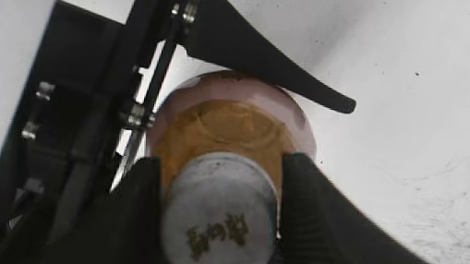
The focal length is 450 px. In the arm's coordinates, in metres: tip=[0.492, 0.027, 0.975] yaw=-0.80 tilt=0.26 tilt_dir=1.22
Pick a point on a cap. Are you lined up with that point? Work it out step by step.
Cap: pixel (220, 231)
Going straight down, the gripper lands at: (222, 189)
Gap right in the image ≈ 0.001 m
Gap up in the image ≈ -0.004 m
Image right, in the arm's axes = (cos(yaw), sin(yaw)) = (cos(-0.80), sin(-0.80)) = (0.697, -0.717)
Image up, in the arm's axes = (-sin(yaw), cos(yaw)) = (0.717, 0.697)
Move = gap right × image right + gap up × image up = 0.001 × (0.697, -0.717) + (-0.004) × (0.717, 0.697) = (-0.002, -0.004) m
New position = tip + move = (0.492, 0.027) + (-0.002, -0.004) = (0.490, 0.023) m
Distance to move = √((-0.002)² + (-0.004)²) = 0.004 m
Lined up (within 0.02 m)? 0.004 < 0.02, so yes
